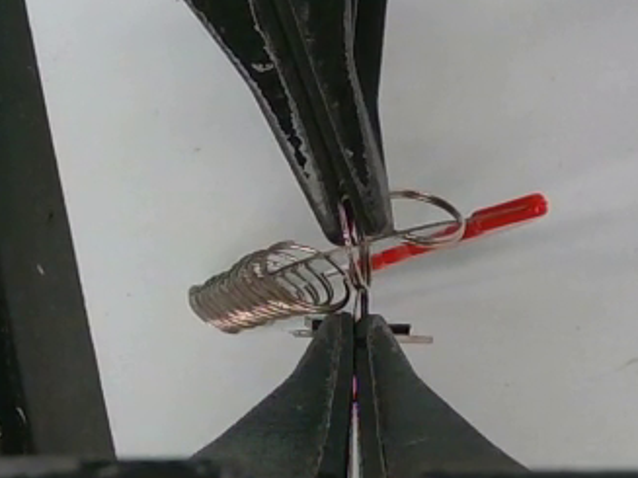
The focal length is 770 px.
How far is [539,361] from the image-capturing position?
325mm

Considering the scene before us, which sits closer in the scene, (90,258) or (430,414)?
(430,414)

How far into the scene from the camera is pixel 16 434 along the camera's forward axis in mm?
310

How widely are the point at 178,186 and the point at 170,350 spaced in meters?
0.068

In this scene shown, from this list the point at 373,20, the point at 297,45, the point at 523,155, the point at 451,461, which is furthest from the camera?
the point at 523,155

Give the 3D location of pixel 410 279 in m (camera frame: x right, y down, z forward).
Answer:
(0.040, 0.018, 0.326)

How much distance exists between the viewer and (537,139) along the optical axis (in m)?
0.337

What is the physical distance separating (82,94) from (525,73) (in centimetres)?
19.3

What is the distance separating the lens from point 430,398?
0.098 metres

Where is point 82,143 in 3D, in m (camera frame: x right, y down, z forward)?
(-0.098, -0.040, 0.324)

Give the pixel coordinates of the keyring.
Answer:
(264, 289)

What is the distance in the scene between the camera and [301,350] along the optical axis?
320mm

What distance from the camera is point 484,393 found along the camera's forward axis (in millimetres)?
322

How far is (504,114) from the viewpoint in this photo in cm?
33.7

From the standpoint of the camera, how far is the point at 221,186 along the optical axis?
0.326 metres

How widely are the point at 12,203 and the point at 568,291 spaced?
239 millimetres

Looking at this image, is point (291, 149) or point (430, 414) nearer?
point (430, 414)

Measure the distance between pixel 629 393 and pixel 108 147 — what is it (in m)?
0.247
